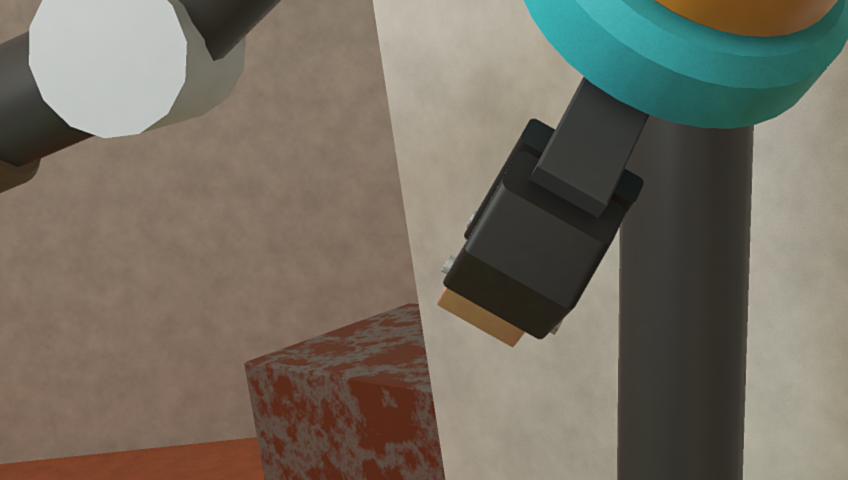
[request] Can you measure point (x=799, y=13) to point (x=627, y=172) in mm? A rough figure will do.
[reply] roughly 50 mm
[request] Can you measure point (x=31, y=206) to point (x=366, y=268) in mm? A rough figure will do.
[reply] roughly 998 mm
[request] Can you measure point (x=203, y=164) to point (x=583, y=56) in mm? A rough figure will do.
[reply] roughly 3440 mm
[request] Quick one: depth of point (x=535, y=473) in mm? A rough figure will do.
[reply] Estimated at 869 mm.
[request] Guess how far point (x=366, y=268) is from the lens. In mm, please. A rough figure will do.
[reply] Roughly 3653 mm from the viewpoint.
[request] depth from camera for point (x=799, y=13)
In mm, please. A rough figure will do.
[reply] The camera is 269 mm from point (x=799, y=13).
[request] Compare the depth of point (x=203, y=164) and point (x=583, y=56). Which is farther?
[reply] Point (x=203, y=164) is deeper.
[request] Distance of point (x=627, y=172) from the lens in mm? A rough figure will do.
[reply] Somewhere near 287 mm.
